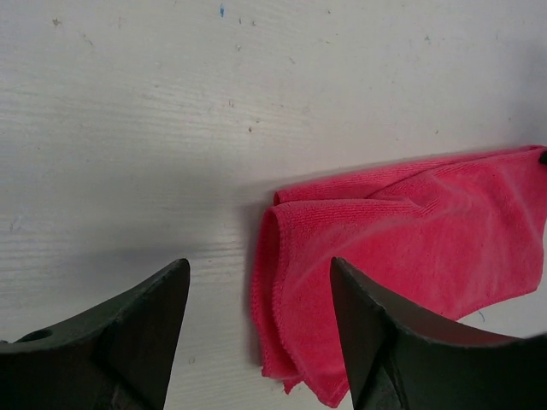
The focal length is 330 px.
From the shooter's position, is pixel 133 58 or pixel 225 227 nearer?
pixel 133 58

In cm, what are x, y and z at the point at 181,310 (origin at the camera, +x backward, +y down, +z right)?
(-13.4, 4.1, -3.9)

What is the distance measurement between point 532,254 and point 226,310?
30.5 centimetres

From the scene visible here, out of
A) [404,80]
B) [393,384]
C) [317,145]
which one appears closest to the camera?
[393,384]

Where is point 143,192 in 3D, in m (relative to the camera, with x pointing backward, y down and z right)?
(-0.172, -0.008, -0.070)

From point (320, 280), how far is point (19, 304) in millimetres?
164

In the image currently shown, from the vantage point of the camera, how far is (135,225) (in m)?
0.173

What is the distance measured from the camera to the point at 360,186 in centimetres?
22.4

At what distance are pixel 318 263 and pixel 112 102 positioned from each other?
14.8cm

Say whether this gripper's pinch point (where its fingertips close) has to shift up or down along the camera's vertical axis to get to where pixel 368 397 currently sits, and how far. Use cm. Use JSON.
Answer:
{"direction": "down", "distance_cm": 2.9}

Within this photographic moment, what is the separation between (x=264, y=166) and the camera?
0.661 feet

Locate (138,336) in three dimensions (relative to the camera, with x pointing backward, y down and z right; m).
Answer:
(-0.091, 0.035, -0.039)

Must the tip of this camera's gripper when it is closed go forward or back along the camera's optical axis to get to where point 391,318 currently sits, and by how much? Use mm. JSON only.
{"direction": "back", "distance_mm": 67}

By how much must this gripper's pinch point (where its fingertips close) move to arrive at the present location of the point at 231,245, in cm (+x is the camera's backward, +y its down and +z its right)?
(-5.2, -0.2, -2.1)

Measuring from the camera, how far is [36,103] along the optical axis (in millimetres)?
146

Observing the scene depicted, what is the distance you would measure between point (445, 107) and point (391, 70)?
0.065m

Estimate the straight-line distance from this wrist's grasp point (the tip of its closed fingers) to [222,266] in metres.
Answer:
0.059

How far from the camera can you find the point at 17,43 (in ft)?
0.457

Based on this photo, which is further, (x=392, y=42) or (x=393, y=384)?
(x=392, y=42)

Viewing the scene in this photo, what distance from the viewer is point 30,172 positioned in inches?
5.85

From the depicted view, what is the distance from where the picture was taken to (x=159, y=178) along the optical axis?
0.573 ft

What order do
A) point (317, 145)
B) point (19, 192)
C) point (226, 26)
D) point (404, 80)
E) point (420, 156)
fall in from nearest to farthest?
point (19, 192) → point (226, 26) → point (317, 145) → point (404, 80) → point (420, 156)

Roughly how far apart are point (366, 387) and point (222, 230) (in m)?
0.123

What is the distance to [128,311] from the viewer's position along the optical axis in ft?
0.287

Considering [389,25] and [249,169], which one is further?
[389,25]

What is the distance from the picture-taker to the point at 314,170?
0.218 metres

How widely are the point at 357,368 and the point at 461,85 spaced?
10.09 inches
